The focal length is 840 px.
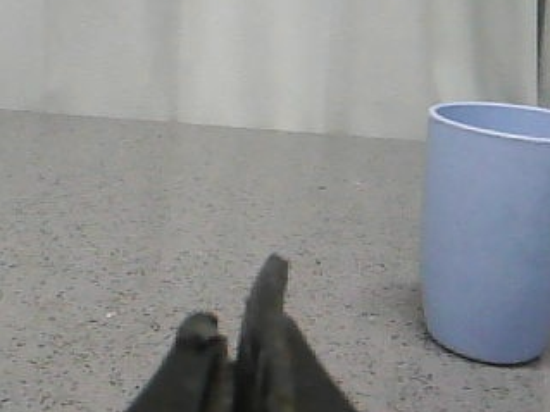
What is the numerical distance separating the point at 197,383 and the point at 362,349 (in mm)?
294

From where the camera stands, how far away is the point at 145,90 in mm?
782

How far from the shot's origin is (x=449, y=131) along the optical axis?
0.358m

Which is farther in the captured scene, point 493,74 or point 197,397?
point 493,74

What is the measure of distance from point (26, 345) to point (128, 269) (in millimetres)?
97

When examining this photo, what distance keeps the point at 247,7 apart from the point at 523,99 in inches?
10.68

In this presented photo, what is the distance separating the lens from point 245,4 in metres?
0.759

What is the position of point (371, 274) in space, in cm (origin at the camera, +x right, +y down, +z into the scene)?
(5.3, 3.8, 47.2)

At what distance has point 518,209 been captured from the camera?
1.140 ft

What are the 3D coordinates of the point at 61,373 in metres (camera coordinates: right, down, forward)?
(-0.086, 0.067, 0.339)

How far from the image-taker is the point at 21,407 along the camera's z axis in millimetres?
313

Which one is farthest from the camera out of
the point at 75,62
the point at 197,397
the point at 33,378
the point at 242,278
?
the point at 75,62

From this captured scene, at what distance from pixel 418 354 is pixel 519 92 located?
1.556ft

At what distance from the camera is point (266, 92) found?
2.590ft

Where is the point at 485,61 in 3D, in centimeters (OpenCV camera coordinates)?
(19.4, -13.4, 78.7)

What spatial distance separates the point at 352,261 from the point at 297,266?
0.121 feet

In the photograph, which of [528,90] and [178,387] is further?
[528,90]

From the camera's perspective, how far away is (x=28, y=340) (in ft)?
1.191

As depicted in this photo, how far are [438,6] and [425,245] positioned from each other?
0.434 meters

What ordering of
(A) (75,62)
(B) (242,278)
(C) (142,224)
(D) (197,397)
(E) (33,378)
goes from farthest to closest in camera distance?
(A) (75,62) → (C) (142,224) → (B) (242,278) → (E) (33,378) → (D) (197,397)

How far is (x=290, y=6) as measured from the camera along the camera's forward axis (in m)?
0.761

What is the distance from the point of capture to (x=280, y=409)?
0.091m

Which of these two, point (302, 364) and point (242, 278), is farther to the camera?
point (242, 278)
